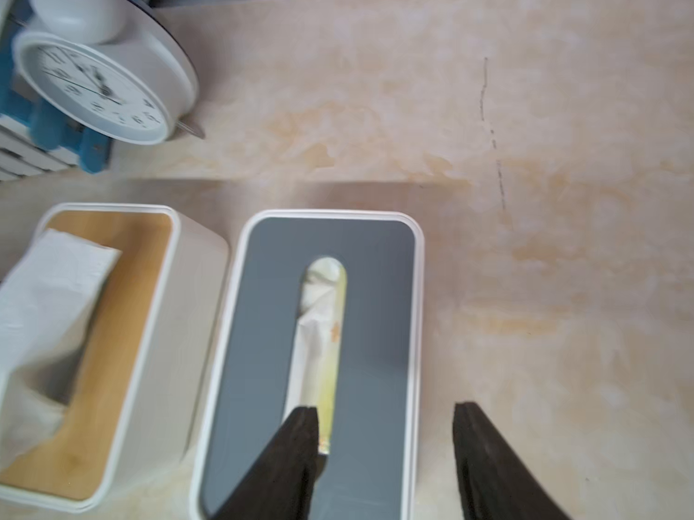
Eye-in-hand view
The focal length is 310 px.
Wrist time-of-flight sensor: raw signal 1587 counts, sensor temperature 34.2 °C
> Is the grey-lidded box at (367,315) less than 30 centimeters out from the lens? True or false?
true
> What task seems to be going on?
The gripper seems to be reaching toward the box with the grey top, perhaps to pull out a tissue.
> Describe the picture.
Two dark gripper fingers hover over a worn beige surface with a white box with a grey slotted top, another white box with a tan top and white tissue, and a white clock in the corner.
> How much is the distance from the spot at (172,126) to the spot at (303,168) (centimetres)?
12.2 centimeters
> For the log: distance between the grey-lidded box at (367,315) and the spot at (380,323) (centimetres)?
0.9 centimeters
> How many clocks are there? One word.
One
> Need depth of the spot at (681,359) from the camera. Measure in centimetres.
18.6 centimeters
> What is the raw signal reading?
1587 counts
